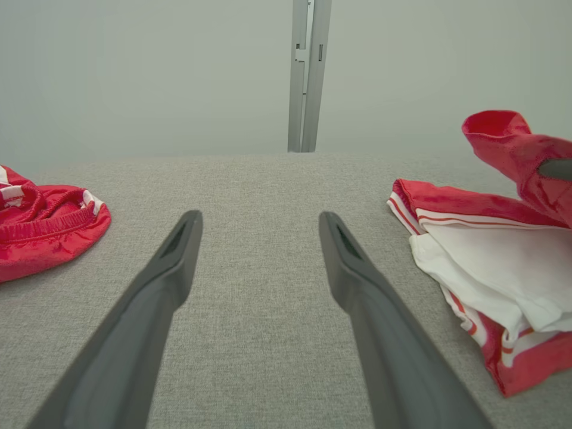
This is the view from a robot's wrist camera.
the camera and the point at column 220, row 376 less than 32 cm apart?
yes

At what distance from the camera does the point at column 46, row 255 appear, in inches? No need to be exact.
9 in

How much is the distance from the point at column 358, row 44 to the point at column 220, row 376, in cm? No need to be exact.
73 cm

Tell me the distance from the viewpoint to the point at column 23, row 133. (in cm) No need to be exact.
67 cm

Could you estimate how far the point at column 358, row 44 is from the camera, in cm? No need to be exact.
68 cm

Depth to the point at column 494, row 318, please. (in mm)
203 mm

